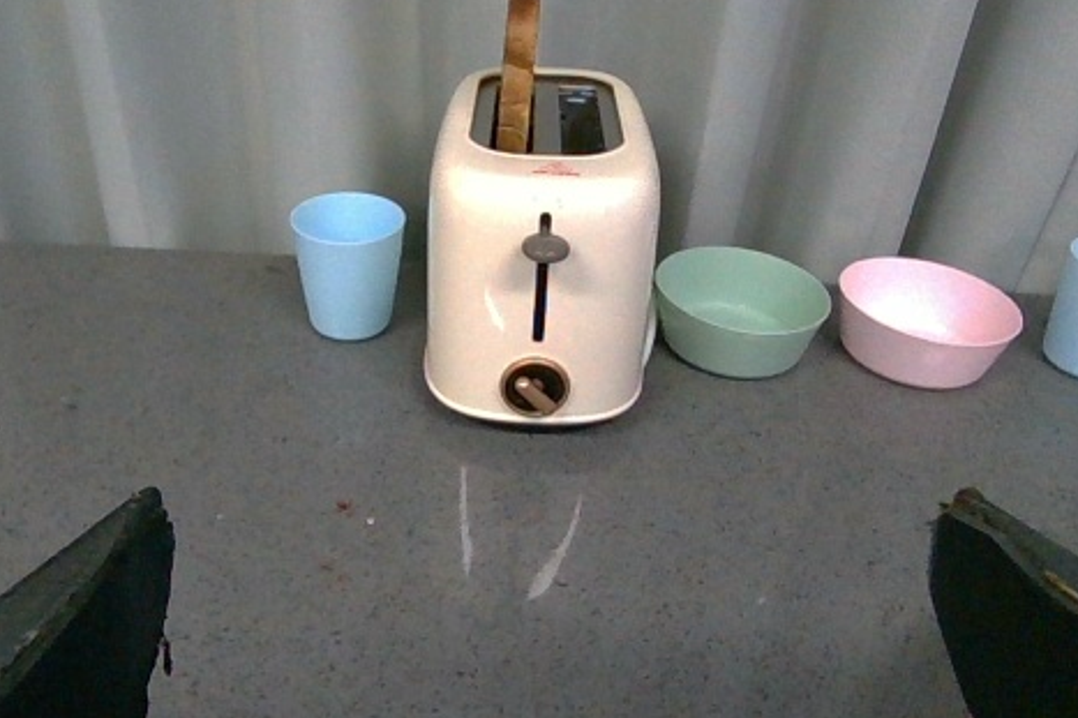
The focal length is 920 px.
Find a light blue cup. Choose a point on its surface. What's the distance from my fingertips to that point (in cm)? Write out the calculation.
Where the fingertips would meet: pixel (545, 524), depth ≈ 10.2 cm
Light blue cup: pixel (352, 280), depth ≈ 61.4 cm
Ahead = object depth - fingertip depth = 61.4 - 10.2 = 51.2 cm
Right of the fingertips ≈ -8.4 cm
Down from the fingertips ≈ -5.4 cm
Straight-line distance = √(ahead² + right² + down²) = √(51.2² + (-8.4)² + (-5.4)²) = 52.2 cm
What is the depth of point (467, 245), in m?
0.493
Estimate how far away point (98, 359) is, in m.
0.621
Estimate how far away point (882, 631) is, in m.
0.441
